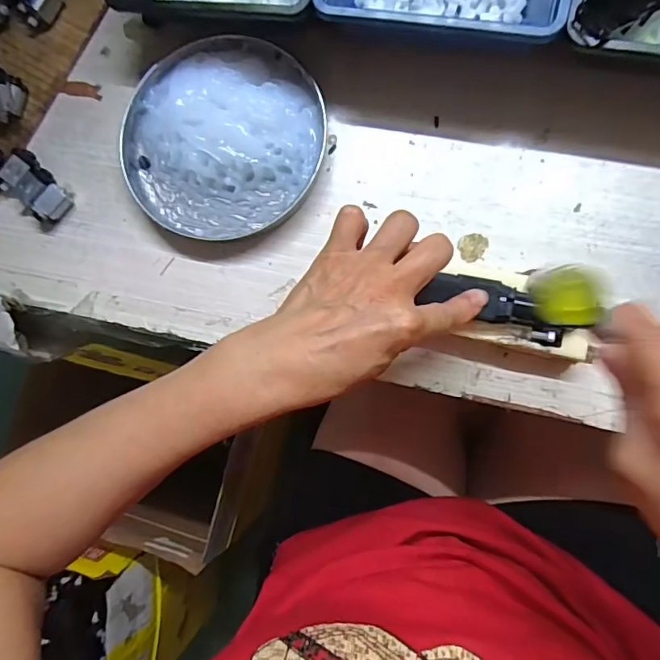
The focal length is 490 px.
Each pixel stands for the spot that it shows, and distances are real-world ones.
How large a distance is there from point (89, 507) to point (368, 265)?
0.615ft

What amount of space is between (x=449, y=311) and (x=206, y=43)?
0.258 metres

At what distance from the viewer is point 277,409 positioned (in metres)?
0.242

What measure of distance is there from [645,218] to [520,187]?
8.0 centimetres

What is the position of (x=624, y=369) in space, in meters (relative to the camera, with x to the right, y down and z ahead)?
(0.122, 0.017, 0.206)

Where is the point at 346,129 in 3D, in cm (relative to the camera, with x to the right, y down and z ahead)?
(1.2, -14.3, 35.2)

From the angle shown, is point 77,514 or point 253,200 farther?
point 253,200

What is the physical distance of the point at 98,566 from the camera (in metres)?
0.649

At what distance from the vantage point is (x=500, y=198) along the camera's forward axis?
0.331 metres

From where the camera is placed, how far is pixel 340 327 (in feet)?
0.788

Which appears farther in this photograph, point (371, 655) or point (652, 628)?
point (652, 628)

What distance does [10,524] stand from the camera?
9.45 inches

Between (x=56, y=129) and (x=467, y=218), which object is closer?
(x=467, y=218)

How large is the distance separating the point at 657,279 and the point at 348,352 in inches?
8.69

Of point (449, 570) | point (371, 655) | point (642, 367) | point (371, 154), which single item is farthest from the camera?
point (371, 154)

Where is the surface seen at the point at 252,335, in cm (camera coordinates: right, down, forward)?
(-3.9, 0.3, 25.0)

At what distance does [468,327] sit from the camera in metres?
0.310

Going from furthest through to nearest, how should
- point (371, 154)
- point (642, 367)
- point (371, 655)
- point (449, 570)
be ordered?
point (371, 154)
point (449, 570)
point (371, 655)
point (642, 367)

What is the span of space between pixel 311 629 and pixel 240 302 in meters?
0.208

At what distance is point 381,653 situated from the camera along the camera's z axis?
22.2cm

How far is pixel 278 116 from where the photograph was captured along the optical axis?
339 millimetres

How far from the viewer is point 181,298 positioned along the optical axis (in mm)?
356

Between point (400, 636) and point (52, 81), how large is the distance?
1.453 feet
